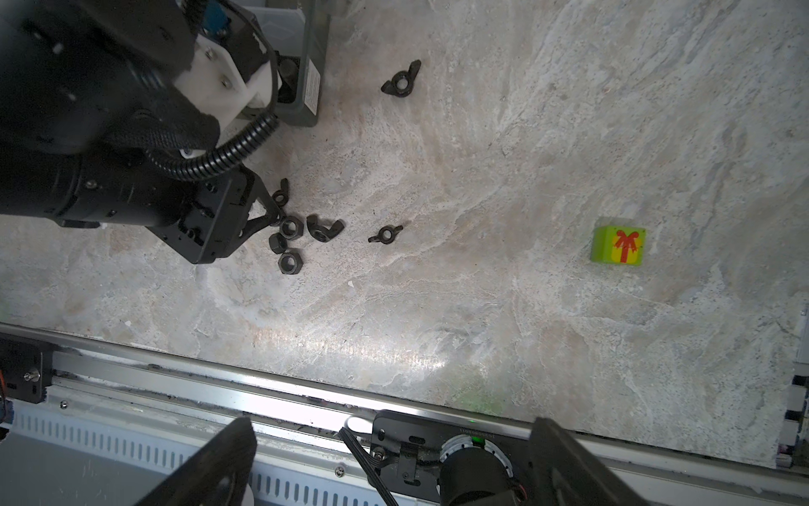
Is the white label further left than the gripper is? Answer: yes
can u tell if the organiser case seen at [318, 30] is left or right of gripper
Answer in a sentence. Answer: I'd say left.
Give the horizontal offset in the image from the fingertips to the green cube. Tell me briefly. Answer: Around 7.3 inches right.
how much further does the gripper need to advance to be level with the green cube
Answer in a sentence. Answer: I'd say 6.2 inches.
In the wrist image, what vertical offset does the white label have from the end effector's pointing axis? Tell me briefly. Answer: Target offset 4.4 inches up.
How far must the jaws travel forward to reach the level of the white label? Tell me briefly. Answer: Something like 9.5 inches.
